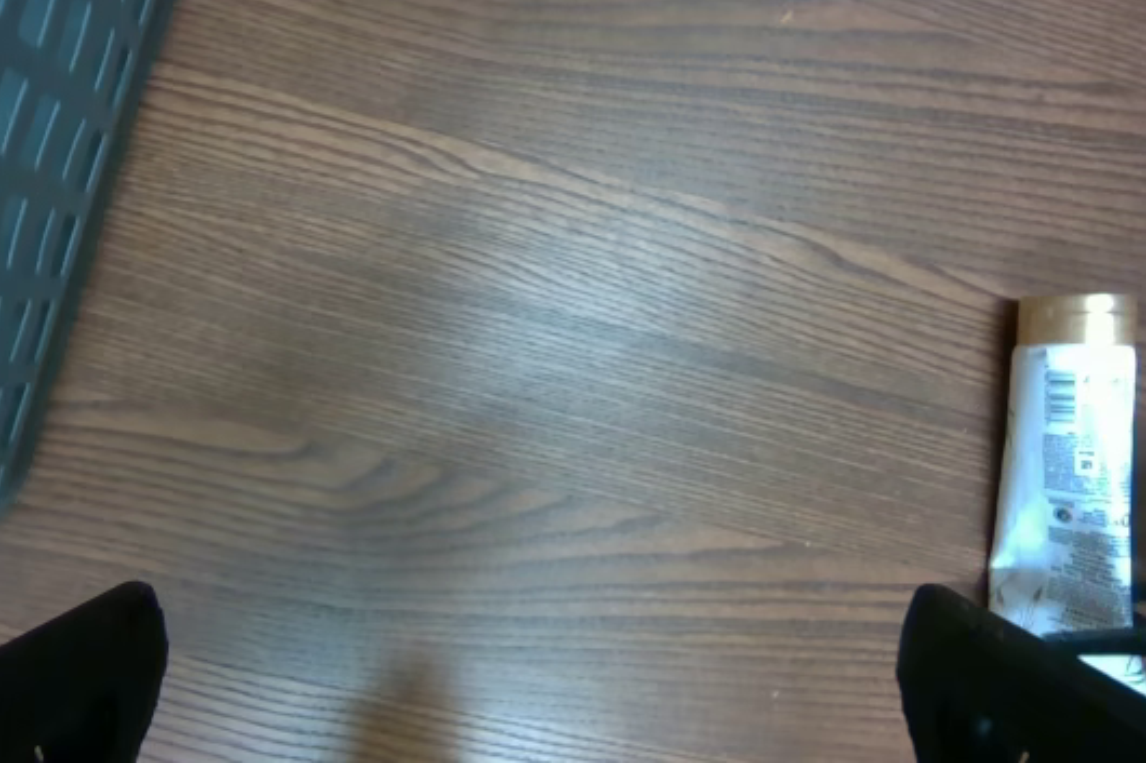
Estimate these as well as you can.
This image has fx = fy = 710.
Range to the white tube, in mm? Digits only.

346

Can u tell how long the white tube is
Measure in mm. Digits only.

166

